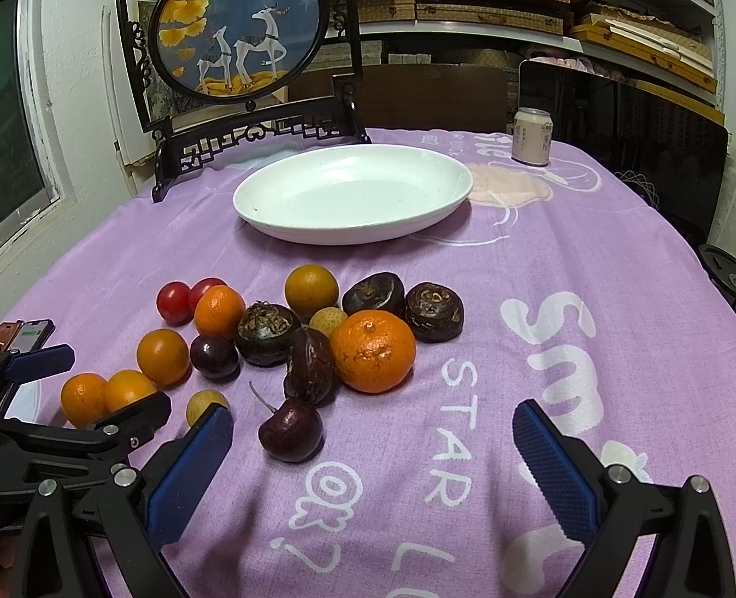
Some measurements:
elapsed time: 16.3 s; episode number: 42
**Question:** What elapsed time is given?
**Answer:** 16.3 s

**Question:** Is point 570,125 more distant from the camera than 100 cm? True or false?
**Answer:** True.

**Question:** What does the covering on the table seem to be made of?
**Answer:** Fabric

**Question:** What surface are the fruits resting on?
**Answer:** A table with a purple cloth

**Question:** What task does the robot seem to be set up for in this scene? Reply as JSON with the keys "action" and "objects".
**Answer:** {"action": "pick up", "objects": "fruit"}

